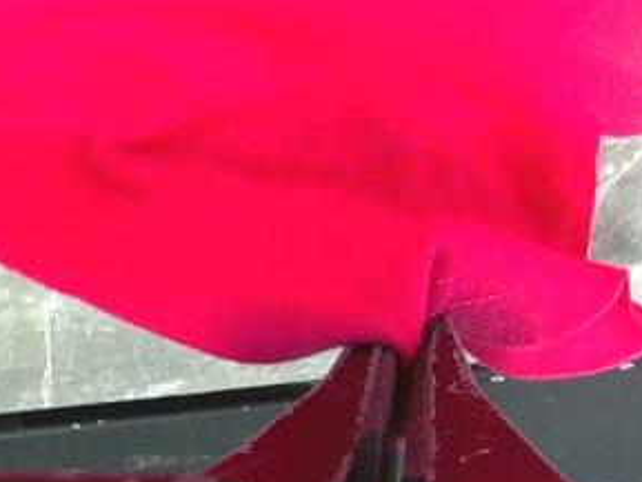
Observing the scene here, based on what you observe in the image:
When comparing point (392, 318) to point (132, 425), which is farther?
point (132, 425)

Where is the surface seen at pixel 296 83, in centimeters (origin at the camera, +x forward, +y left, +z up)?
(21.5, 0.5, 3.8)

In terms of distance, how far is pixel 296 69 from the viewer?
8.39 inches

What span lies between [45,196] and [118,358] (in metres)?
0.060

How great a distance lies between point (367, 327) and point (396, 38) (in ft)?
0.345

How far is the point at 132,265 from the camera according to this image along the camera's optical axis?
21.5 centimetres

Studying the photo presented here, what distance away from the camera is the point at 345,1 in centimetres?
20.9

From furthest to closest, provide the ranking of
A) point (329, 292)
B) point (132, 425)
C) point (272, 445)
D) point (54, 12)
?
point (132, 425) → point (329, 292) → point (54, 12) → point (272, 445)

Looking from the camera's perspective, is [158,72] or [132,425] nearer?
[158,72]

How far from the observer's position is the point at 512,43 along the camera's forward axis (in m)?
0.225

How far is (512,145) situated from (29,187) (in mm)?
123

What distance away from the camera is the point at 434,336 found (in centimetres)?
13.0

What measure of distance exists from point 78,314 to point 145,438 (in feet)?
0.155

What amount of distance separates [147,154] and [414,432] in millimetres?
135

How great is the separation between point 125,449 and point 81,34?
4.92 inches

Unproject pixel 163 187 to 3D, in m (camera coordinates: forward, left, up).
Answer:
(0.214, 0.037, 0.013)

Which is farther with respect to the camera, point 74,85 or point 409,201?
point 409,201

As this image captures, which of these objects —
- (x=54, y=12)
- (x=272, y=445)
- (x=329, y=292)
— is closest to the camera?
(x=272, y=445)

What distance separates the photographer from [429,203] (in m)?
0.236

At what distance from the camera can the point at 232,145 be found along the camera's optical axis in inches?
8.56

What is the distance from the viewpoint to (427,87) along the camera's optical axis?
224 millimetres

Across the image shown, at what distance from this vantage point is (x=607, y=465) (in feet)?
1.079

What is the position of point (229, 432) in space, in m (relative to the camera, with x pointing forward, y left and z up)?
(0.271, 0.027, -0.058)
